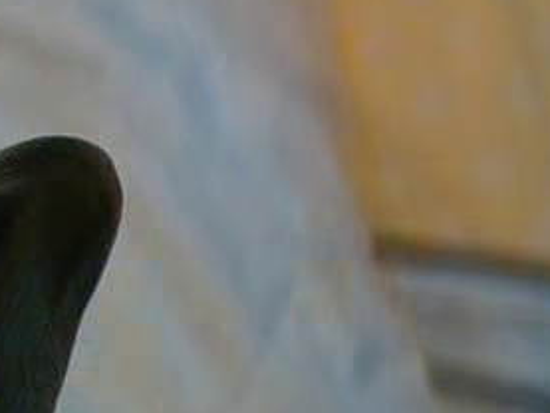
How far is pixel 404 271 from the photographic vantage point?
10.14 inches

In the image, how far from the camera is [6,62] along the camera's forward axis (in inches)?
12.71

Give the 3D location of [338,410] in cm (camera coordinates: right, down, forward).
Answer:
(2.0, 6.3, 26.3)

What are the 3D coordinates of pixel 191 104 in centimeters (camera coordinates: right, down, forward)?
(-3.1, -3.9, 30.5)

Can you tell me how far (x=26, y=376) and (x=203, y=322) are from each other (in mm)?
188

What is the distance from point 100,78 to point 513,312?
0.575 feet

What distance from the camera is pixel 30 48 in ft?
1.07

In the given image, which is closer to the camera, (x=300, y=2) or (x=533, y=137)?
(x=533, y=137)

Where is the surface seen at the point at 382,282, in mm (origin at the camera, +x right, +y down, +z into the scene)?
(36, 25, 272)

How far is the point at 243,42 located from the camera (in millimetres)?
321

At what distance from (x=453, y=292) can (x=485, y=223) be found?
24mm

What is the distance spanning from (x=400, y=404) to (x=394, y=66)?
110 millimetres

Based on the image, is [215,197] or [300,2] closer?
[215,197]

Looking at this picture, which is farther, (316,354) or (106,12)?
(106,12)

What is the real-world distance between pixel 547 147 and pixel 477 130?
0.02m

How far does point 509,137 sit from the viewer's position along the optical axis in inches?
10.42

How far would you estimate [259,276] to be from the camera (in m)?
0.28

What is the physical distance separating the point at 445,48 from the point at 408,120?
0.100 feet

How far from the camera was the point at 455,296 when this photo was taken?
0.26 meters

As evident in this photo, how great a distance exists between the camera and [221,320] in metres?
0.27

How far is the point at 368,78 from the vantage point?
10.62 inches
